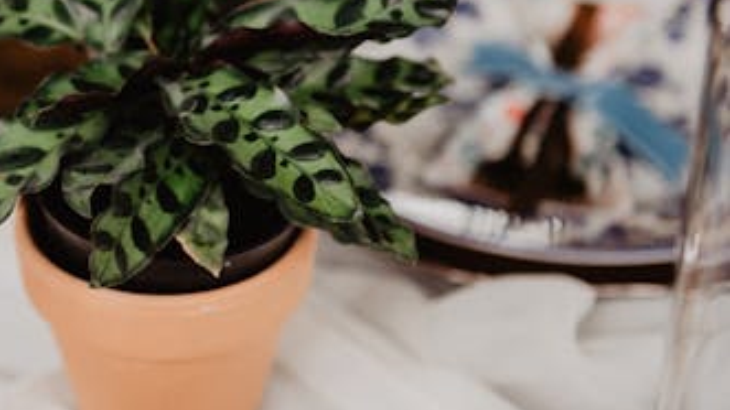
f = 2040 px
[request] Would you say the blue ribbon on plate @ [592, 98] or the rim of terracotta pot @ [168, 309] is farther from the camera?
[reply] blue ribbon on plate
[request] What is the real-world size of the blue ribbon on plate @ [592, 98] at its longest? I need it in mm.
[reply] 107
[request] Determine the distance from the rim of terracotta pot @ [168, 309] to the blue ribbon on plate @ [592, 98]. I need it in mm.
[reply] 298
